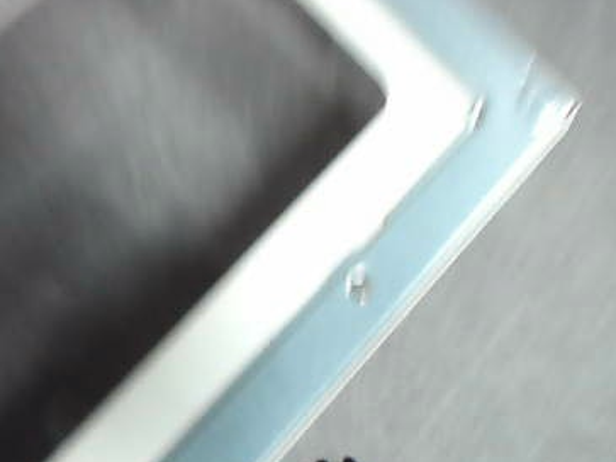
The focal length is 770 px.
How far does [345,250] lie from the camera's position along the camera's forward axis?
0.21m

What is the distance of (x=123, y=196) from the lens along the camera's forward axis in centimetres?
24.4

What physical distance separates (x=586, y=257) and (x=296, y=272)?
0.397 feet

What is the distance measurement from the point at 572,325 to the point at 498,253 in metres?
0.04

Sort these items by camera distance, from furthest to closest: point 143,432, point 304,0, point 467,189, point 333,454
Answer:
1. point 304,0
2. point 333,454
3. point 467,189
4. point 143,432

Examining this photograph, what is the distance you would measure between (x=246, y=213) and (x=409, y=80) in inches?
2.64

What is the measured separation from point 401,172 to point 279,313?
5.3cm

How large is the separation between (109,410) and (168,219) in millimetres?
71

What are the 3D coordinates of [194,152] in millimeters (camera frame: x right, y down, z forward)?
(-36, -25, 251)

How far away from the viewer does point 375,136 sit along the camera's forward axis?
218 mm

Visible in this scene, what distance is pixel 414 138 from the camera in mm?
219

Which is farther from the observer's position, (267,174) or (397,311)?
(267,174)

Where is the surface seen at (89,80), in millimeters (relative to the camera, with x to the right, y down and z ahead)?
(-68, -47, 250)

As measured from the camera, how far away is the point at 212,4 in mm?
263

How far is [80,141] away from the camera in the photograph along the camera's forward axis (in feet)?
0.81

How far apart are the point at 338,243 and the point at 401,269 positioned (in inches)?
0.73

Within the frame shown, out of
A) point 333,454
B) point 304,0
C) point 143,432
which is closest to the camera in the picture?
point 143,432

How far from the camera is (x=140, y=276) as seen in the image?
0.24m

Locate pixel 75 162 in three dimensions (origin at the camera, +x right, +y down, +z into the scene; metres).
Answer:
(-0.072, -0.021, 0.244)

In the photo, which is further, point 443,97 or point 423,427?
point 423,427

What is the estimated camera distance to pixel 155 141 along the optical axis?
250 mm

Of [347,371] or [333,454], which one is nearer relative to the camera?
[347,371]

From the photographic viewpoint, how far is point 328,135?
0.26 metres
